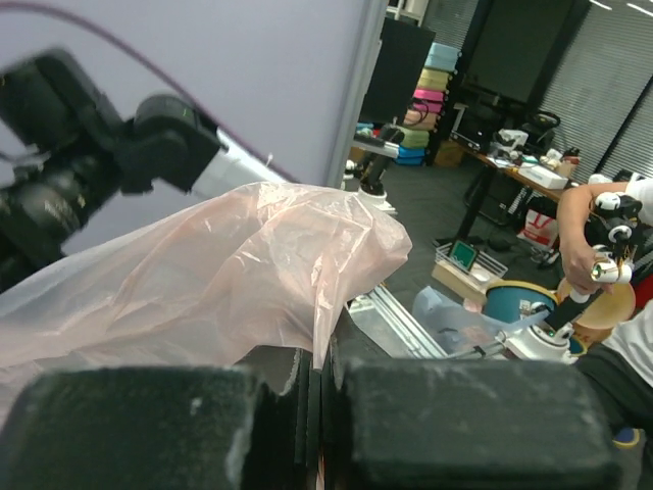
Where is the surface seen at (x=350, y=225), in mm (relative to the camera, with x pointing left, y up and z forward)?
(-7, 7, 120)

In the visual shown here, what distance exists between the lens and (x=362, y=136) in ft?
3.307

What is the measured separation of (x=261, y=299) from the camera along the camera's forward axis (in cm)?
11.4

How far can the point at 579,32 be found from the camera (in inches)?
141.86

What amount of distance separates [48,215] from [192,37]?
40.0 cm

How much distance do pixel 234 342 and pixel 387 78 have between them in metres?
0.876

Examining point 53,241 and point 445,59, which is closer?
point 53,241

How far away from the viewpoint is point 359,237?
11.9 centimetres

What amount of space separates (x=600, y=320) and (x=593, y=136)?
266.3 cm

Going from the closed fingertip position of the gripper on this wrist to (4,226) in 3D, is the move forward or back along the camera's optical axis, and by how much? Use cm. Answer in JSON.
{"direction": "forward", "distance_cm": 9.3}

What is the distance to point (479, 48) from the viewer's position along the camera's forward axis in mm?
4396

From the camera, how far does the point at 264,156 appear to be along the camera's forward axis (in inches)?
28.87

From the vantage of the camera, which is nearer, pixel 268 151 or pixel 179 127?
pixel 179 127

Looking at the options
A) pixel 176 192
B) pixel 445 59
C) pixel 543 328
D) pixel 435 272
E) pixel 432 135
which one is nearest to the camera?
pixel 176 192

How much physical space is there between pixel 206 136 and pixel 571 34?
4.459 meters

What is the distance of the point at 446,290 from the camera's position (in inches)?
106.73

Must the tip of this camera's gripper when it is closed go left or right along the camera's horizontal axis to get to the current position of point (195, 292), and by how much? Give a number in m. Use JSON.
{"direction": "left", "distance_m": 0.038}

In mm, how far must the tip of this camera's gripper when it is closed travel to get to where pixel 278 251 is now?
40

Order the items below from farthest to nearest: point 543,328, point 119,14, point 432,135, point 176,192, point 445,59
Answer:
point 432,135 > point 445,59 > point 543,328 > point 176,192 > point 119,14

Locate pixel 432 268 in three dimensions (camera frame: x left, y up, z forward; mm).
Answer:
(-771, -160, 2952)

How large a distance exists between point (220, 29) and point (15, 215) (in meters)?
0.455

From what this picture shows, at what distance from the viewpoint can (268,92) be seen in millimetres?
676

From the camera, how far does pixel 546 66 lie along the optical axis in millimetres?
3847

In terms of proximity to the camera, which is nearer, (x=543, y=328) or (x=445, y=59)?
(x=543, y=328)

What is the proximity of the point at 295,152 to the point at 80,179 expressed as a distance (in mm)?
490

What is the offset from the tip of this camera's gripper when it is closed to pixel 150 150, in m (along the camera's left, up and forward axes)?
(0.139, 0.096, 0.171)

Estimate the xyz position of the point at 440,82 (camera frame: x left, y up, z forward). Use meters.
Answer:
(-1.265, 1.849, 4.466)
